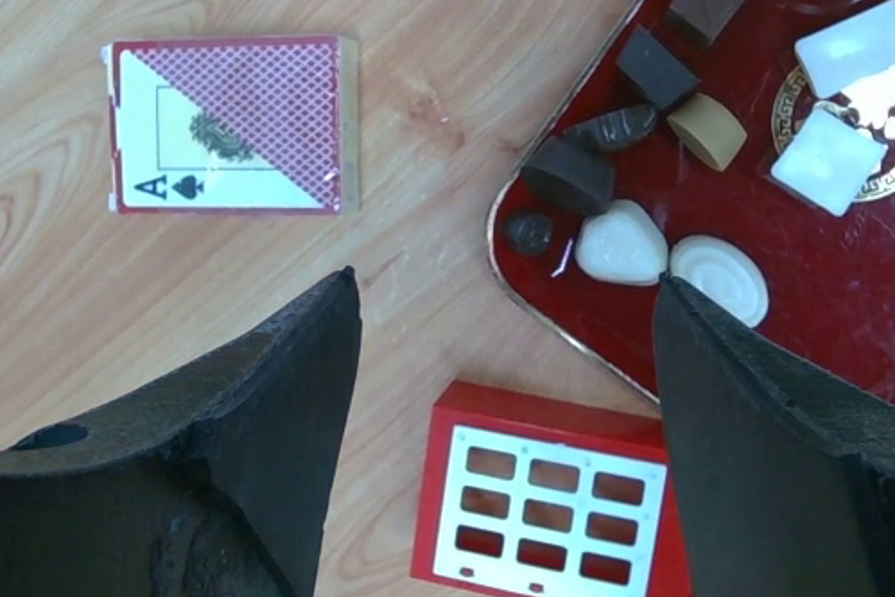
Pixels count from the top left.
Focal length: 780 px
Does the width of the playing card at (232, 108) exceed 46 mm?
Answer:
yes
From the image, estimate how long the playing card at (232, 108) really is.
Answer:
93 mm
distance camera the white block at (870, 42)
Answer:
252 mm
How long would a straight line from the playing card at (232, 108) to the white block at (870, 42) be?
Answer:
223 mm
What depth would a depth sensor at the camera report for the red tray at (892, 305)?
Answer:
271 mm
